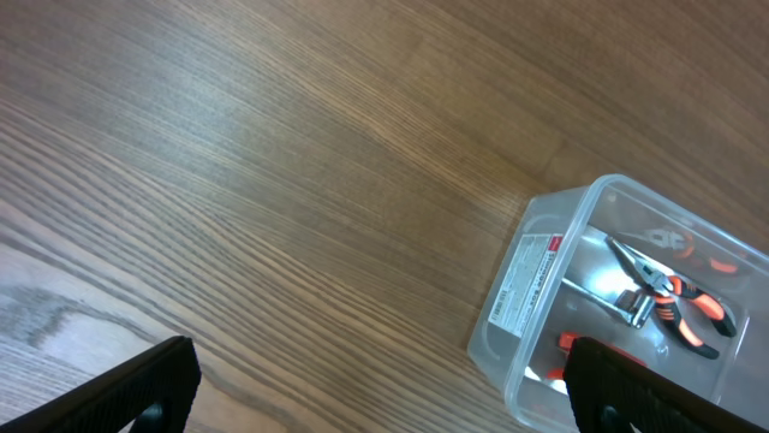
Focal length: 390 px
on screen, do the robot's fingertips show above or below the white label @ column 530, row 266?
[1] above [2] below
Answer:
[2] below
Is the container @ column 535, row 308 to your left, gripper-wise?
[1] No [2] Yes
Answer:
[1] No
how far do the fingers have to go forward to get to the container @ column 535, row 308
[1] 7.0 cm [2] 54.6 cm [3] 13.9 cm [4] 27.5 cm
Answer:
[3] 13.9 cm
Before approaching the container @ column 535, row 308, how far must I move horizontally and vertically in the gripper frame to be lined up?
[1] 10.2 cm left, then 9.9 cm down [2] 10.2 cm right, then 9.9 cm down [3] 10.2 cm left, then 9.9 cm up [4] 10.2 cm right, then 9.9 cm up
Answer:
[2] 10.2 cm right, then 9.9 cm down
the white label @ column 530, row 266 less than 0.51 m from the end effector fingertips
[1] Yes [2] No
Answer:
[1] Yes
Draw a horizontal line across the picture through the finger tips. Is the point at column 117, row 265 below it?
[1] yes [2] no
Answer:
[2] no
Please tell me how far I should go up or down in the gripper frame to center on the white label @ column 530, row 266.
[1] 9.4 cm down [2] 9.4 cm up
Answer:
[1] 9.4 cm down
